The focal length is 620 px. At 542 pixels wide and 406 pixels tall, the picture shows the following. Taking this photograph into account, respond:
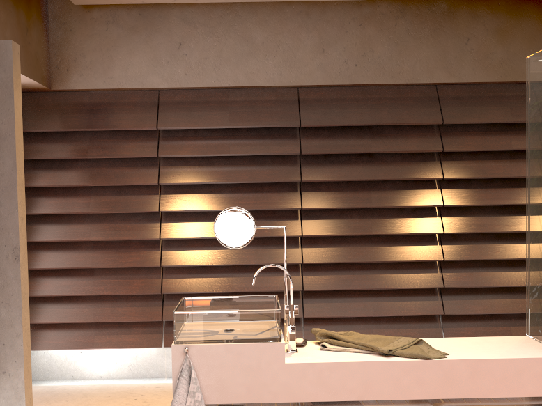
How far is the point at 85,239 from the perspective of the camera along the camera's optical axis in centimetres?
422

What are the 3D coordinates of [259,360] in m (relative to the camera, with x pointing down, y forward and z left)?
(0.59, 2.31, 0.04)

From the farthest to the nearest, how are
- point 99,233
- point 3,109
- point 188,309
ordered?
1. point 99,233
2. point 3,109
3. point 188,309

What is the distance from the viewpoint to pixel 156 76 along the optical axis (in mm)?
4297

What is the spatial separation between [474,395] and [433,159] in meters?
2.30

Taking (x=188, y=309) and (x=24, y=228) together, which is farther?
(x=24, y=228)

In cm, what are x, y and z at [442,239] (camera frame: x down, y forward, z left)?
(26, 438, -120)

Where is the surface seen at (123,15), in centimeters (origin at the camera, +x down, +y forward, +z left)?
(-129, 429, 102)

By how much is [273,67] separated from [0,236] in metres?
2.21

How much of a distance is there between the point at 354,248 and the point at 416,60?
138 centimetres

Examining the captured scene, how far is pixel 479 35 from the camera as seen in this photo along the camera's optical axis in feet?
14.3

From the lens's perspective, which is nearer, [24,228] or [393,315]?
[24,228]

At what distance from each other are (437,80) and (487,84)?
15.4 inches

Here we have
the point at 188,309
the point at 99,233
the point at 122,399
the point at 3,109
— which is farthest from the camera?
the point at 99,233

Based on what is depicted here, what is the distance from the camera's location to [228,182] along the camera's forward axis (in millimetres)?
4245

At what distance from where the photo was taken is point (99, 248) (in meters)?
4.29

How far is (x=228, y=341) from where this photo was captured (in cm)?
231

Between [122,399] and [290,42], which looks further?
[290,42]

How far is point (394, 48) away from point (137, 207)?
2094mm

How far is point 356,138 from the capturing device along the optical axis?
4324 mm

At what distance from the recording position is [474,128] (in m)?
4.39

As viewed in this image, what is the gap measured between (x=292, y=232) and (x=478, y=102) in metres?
1.59

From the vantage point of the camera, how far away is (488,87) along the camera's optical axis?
14.6 ft
